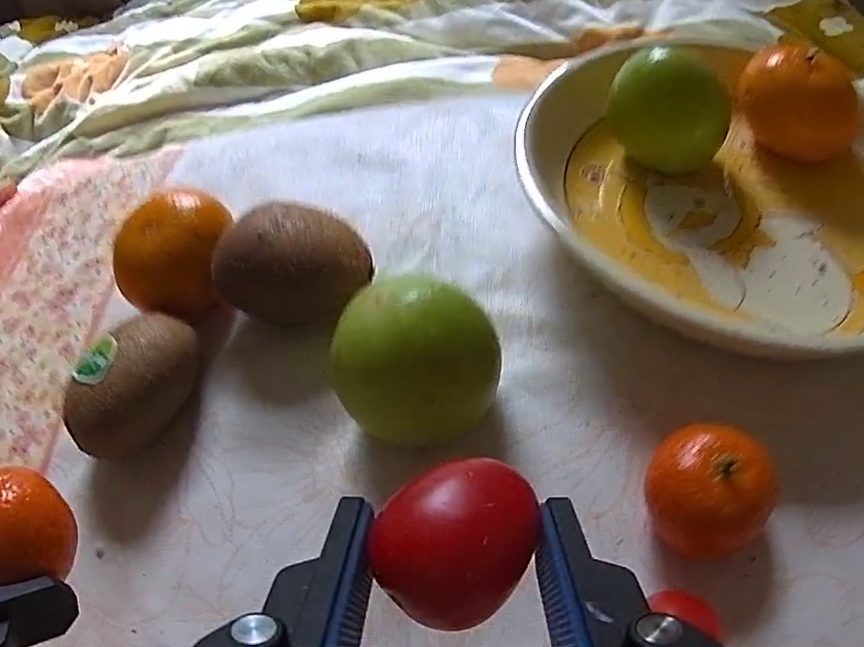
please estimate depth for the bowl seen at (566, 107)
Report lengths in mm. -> 250
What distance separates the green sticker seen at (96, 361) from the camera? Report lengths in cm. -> 18.9
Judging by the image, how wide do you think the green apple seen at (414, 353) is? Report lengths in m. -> 0.051
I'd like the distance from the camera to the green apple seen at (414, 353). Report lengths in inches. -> 6.5
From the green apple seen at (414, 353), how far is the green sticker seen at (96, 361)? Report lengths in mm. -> 121
